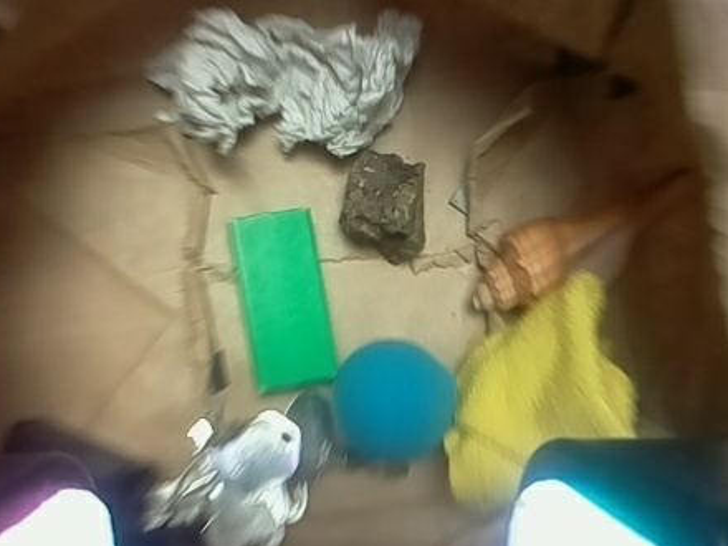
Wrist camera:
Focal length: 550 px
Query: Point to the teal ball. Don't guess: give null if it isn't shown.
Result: <396, 404>
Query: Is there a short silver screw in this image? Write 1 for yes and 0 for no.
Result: 0
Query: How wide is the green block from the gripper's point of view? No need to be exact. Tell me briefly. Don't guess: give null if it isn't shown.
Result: Something like 0.03 meters.
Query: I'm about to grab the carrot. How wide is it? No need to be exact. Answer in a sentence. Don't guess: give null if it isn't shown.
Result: null
